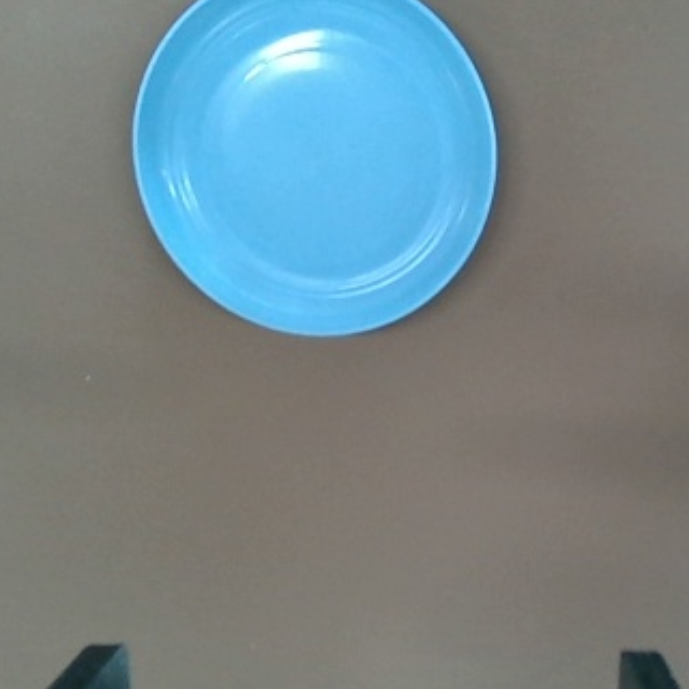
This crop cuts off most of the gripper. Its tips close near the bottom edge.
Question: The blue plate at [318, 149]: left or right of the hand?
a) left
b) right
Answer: a

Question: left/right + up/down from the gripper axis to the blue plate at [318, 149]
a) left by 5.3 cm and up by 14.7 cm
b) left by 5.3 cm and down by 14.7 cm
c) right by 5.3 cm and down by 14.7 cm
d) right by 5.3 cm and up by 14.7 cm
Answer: a

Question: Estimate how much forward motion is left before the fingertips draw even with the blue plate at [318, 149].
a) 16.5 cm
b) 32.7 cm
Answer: b

